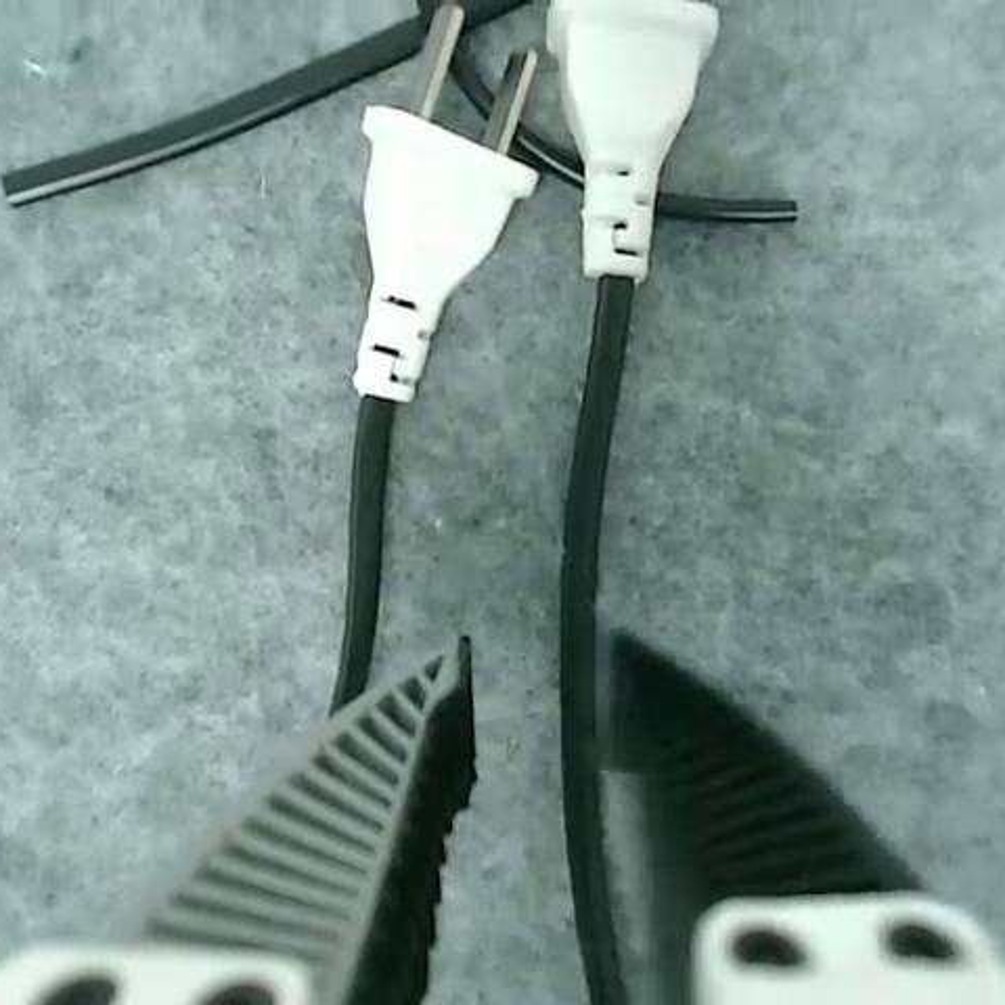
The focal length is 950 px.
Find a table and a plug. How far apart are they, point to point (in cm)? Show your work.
Table: at (995, 545), depth ≈ 12.5 cm
Plug: at (434, 220), depth ≈ 11.3 cm
Difference across the image ≈ 8.2 cm
Depth difference = 12.5 - 11.3 = 1.2 cm
Total distance = √(difference across the image² + depth difference²) = √(8.2² + 1.2²) = 8.3 cm
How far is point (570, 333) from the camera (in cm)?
12.1
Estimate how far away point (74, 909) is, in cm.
12.3
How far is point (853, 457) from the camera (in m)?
0.123
